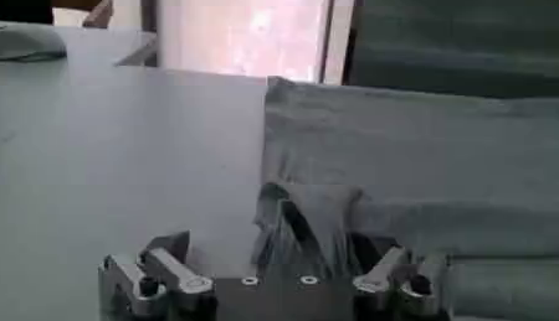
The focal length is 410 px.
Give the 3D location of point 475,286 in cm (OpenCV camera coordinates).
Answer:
(10.1, 6.5, 22.3)

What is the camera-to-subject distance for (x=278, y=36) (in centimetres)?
157.4

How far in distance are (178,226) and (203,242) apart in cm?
2.1

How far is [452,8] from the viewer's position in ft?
4.287

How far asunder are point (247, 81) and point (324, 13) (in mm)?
1129

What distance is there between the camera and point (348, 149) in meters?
0.355

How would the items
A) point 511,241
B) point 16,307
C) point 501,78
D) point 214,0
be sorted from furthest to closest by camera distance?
1. point 214,0
2. point 501,78
3. point 511,241
4. point 16,307

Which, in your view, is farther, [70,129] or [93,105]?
[93,105]

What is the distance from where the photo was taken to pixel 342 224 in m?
0.227

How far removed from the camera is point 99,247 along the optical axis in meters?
0.221

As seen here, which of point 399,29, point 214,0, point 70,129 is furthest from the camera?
point 214,0

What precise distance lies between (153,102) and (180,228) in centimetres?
21.0

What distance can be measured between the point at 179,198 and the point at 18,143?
0.155 metres

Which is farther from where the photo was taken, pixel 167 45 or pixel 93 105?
pixel 167 45

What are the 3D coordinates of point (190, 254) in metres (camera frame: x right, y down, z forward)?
(-0.049, 0.052, 0.224)

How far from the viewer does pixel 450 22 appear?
4.315ft

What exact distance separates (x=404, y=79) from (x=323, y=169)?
116.4 centimetres

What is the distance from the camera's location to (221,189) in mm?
283

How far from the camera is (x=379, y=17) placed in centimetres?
129.1

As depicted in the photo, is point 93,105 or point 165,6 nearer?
point 93,105

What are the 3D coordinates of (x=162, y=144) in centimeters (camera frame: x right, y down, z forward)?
(-9.8, -1.3, 33.4)

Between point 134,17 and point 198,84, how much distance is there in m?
1.322

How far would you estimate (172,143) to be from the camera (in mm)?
336
